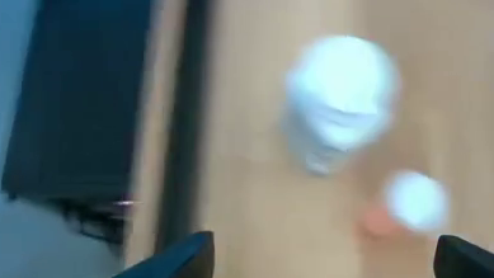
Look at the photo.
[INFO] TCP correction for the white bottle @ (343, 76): 0.014 metres right / 0.037 metres up
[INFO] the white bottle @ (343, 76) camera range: 0.184 metres
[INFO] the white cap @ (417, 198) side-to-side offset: 0.050 metres right
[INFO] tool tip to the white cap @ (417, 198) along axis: 0.085 metres
